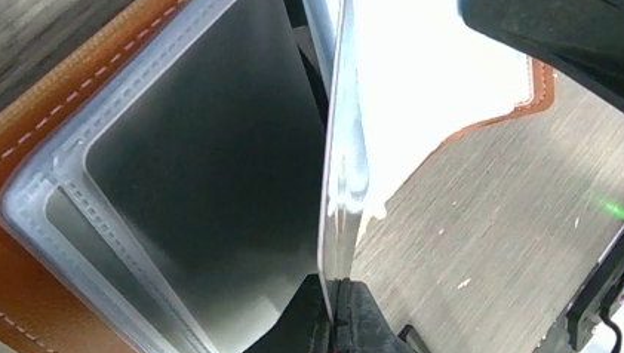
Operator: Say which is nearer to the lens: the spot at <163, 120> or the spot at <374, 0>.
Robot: The spot at <163, 120>
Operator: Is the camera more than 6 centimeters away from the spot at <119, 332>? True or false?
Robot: True
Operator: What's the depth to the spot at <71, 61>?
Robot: Approximately 10.7 centimeters
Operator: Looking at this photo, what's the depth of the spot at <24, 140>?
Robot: Approximately 10.5 centimeters
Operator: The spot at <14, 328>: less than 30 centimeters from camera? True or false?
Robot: True
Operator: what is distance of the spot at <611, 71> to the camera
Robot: Approximately 15.8 centimeters
